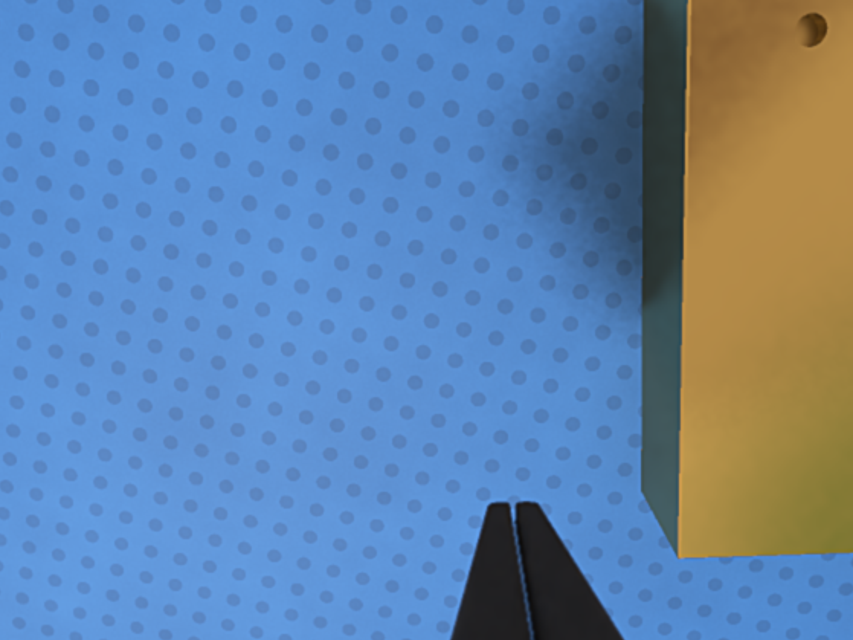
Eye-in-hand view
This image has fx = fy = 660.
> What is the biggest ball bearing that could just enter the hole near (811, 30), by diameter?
~0.7 centimeters.
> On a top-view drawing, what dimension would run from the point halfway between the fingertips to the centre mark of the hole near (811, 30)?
~9.8 centimeters.
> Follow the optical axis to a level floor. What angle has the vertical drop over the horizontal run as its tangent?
~77 deg.
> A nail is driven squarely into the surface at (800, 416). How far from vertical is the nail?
~0 deg.
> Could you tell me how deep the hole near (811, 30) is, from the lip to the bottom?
~0.4 centimeters.
